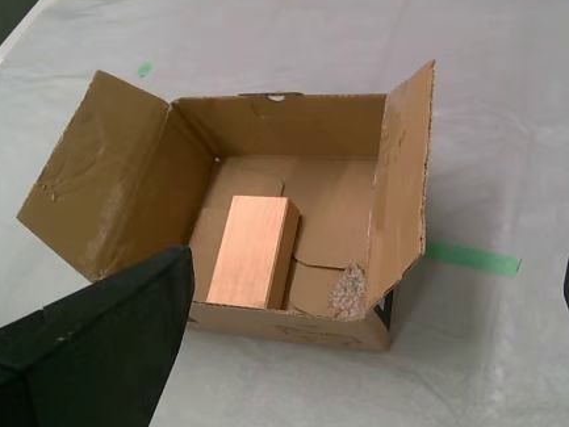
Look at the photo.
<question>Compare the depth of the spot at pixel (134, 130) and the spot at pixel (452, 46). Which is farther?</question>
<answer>spot at pixel (452, 46)</answer>
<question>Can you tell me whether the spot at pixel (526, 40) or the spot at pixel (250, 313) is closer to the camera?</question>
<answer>spot at pixel (250, 313)</answer>
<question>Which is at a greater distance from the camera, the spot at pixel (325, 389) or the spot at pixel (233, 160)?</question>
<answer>spot at pixel (233, 160)</answer>
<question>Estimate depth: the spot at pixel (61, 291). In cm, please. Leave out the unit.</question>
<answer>59.0</answer>
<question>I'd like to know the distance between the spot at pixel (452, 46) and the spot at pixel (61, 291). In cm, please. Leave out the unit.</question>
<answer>51.9</answer>
